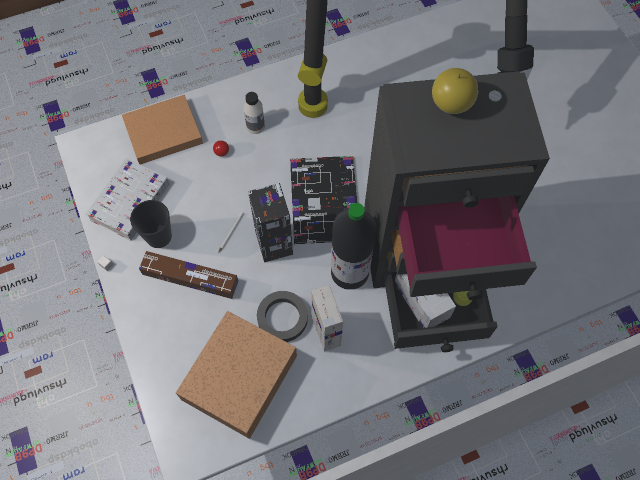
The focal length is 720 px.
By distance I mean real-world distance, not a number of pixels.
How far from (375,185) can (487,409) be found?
476 mm

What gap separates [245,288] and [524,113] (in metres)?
0.74

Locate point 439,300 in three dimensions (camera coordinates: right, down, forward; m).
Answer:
(0.252, 0.128, 1.519)

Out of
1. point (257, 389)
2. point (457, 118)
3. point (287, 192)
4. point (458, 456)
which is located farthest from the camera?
point (458, 456)

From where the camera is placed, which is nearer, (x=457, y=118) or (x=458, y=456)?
(x=457, y=118)

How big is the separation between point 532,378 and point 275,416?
3.535 feet

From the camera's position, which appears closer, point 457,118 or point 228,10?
point 457,118

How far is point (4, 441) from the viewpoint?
2.18 metres

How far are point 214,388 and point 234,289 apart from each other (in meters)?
0.25

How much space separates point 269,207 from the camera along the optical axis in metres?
1.49

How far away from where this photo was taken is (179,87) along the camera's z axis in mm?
2735

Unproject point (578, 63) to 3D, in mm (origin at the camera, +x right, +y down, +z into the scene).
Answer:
(683, -467, 1902)

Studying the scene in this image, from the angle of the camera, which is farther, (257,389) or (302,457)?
(302,457)

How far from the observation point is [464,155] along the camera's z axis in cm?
117.9

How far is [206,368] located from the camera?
1.48 metres

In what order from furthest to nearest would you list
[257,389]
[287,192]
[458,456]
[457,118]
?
1. [458,456]
2. [287,192]
3. [257,389]
4. [457,118]

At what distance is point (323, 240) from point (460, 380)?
2.812ft

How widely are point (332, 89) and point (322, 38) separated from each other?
0.29 metres

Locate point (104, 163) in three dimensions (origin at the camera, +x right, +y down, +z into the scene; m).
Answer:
(-0.530, -0.188, 1.769)

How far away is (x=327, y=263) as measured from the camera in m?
1.66

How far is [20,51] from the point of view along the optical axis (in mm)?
2805

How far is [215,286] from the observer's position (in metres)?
1.59

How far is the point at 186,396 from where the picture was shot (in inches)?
57.43
